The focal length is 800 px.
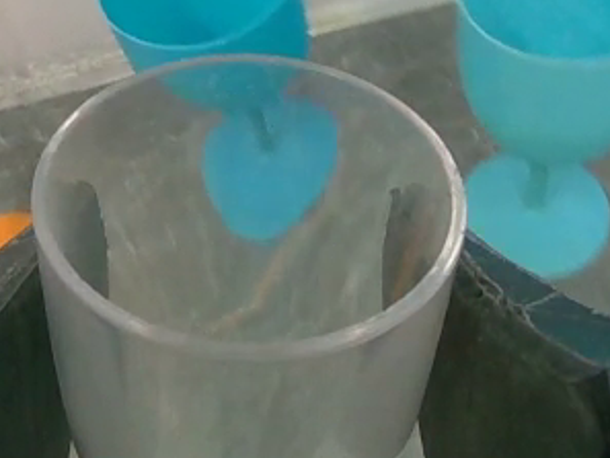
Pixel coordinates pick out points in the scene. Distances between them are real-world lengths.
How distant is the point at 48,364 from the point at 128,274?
0.03m

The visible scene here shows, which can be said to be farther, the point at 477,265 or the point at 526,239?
the point at 526,239

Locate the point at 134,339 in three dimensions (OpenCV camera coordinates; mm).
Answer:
(-18, 11, 85)

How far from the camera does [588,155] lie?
31.9 cm

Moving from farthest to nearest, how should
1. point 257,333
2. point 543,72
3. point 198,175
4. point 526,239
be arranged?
point 526,239, point 543,72, point 257,333, point 198,175

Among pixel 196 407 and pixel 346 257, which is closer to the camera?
pixel 196 407

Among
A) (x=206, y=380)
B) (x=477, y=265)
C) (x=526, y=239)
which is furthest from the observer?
(x=526, y=239)

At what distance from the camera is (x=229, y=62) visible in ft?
0.39

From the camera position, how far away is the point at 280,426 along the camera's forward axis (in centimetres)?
9.3

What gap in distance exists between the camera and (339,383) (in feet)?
0.30

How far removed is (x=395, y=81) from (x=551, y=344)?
0.40 m

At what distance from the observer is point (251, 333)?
0.499 feet

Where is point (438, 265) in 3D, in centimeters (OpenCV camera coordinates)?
(1.6, 0.4, 9.9)

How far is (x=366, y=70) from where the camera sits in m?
0.48

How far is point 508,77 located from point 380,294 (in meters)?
0.17

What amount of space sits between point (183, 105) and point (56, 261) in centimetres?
3.7

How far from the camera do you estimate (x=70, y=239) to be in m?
0.11

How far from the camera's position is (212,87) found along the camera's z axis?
0.12 metres

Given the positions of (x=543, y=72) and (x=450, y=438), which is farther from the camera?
(x=543, y=72)

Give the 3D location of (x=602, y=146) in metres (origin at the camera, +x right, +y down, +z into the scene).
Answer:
(0.114, -0.032, 0.313)

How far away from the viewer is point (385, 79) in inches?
18.68

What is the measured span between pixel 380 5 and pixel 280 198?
0.40 m

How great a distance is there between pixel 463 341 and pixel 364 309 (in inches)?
1.44
